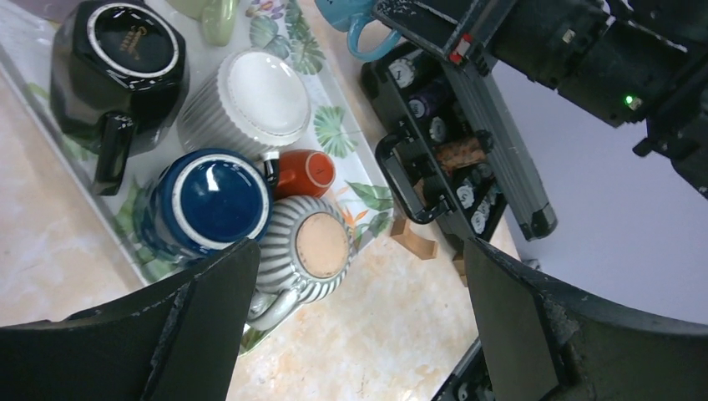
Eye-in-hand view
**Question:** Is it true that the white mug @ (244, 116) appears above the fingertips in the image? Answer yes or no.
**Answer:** yes

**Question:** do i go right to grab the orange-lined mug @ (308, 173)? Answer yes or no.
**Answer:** no

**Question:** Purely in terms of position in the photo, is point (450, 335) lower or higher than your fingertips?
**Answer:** lower

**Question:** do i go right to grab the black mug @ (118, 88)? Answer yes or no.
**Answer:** no

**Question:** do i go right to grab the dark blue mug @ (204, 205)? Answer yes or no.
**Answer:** no

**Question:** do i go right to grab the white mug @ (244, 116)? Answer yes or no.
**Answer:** no

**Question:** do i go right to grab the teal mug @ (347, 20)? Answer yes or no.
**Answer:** no

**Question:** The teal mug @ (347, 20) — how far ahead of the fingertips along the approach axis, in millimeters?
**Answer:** 241 mm

